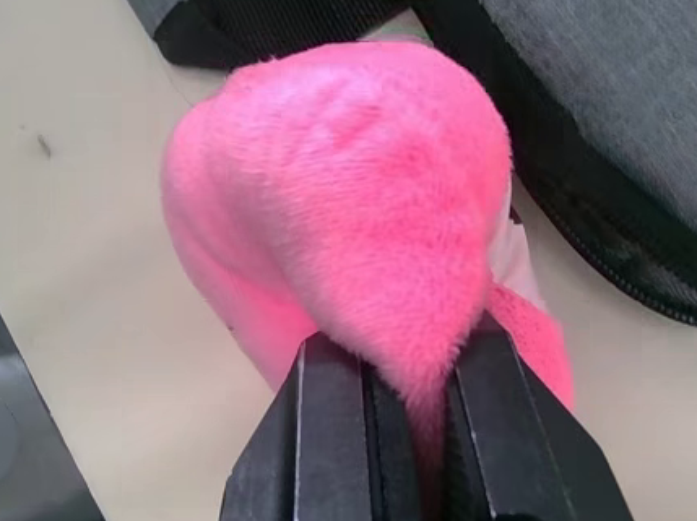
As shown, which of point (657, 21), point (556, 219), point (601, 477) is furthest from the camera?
point (556, 219)

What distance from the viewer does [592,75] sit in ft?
0.414

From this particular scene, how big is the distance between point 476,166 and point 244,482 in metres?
0.046

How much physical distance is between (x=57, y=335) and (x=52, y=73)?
75 mm

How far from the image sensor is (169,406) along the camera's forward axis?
6.48 inches

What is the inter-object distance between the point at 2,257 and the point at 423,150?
14.5 centimetres

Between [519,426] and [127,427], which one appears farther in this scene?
[127,427]

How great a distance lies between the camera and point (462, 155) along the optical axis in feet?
0.259

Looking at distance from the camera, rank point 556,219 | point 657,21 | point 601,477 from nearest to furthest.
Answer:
point 601,477 → point 657,21 → point 556,219

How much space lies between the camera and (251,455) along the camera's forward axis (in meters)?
0.065

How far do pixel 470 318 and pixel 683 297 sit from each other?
0.099 meters

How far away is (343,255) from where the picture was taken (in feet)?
0.237

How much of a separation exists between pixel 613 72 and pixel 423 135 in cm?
6.8

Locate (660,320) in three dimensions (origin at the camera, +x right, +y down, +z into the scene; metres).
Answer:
(0.075, 0.015, 0.156)

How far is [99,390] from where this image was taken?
167 mm

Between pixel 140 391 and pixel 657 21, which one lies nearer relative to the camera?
pixel 657 21

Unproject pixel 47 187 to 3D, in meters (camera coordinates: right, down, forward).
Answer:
(-0.084, -0.020, 0.177)

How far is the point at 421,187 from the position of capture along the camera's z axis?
7.4 cm

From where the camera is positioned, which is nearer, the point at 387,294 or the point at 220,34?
the point at 387,294

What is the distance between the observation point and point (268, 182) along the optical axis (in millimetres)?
77

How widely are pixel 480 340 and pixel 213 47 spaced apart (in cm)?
13.4

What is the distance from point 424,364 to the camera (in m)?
0.068

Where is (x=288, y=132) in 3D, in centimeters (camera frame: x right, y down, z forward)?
(-0.7, -1.5, 7.7)
